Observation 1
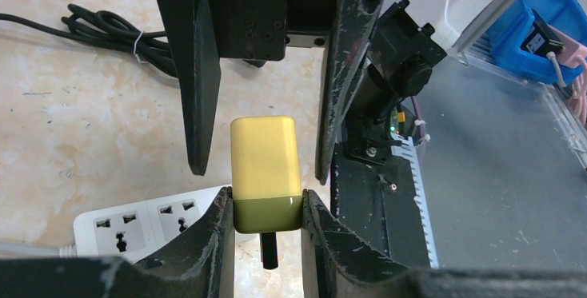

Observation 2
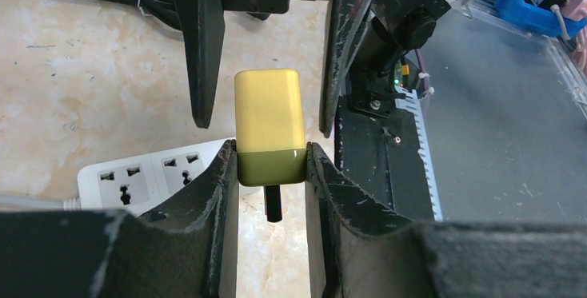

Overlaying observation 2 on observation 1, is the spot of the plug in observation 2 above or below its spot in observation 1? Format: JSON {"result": "above"}
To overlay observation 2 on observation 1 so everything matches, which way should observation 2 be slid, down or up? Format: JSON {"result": "down"}
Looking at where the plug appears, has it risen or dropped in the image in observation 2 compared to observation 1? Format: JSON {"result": "risen"}
